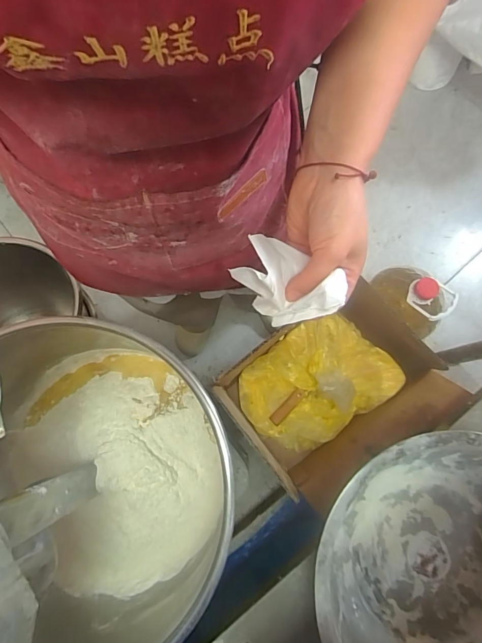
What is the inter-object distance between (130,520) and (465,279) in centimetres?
107.3

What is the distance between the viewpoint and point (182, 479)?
2.292ft

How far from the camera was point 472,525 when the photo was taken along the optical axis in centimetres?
55.8

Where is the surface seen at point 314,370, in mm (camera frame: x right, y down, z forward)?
(162, 108, 849)

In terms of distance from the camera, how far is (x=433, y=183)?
1.19m

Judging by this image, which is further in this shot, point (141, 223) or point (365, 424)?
point (365, 424)

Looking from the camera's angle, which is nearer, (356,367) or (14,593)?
(14,593)

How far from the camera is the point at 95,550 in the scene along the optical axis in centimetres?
67.7

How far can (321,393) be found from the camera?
87.0 cm

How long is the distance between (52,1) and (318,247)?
0.20 meters

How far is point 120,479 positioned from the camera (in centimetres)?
66.4

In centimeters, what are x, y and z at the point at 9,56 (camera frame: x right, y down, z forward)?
(-12.2, -14.0, 20.4)

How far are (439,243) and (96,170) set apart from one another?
3.679 ft

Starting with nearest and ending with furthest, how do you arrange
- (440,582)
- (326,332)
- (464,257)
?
(440,582) → (326,332) → (464,257)

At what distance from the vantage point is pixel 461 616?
0.53m

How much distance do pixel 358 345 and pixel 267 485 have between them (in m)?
0.47

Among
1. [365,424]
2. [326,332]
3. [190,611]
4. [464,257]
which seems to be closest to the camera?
[190,611]

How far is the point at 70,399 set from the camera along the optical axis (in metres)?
0.74

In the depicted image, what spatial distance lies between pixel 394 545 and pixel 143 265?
1.725ft

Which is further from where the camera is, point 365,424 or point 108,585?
point 365,424

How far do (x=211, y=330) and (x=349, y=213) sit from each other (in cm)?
91.3

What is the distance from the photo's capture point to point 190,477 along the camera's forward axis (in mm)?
702

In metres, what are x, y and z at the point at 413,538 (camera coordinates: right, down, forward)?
(0.248, 0.312, 0.556)
